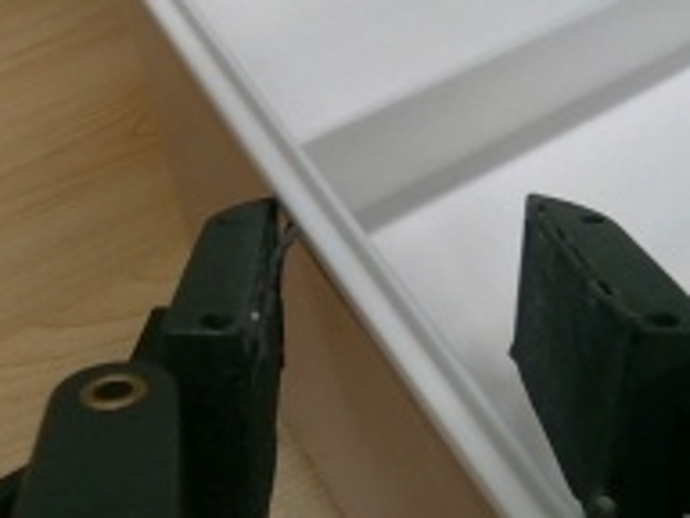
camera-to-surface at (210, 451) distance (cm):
7
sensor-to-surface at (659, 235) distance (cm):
12
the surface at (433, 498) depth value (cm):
9
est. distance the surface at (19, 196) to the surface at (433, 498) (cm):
20
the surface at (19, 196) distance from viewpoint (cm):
25
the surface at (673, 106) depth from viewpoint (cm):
14
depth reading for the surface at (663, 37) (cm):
14
